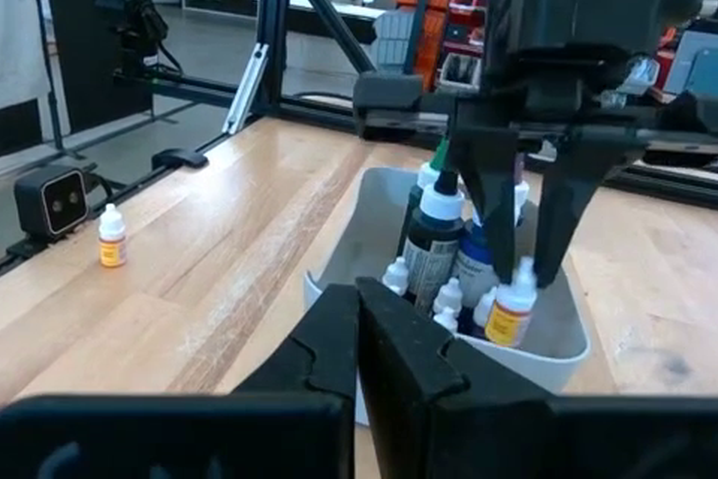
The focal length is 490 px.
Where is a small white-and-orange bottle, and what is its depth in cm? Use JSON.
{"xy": [111, 219], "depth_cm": 35.2}
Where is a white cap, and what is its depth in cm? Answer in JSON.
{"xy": [397, 274], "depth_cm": 32.3}
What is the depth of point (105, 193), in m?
0.466
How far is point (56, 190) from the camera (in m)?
0.372
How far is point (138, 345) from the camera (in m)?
0.297
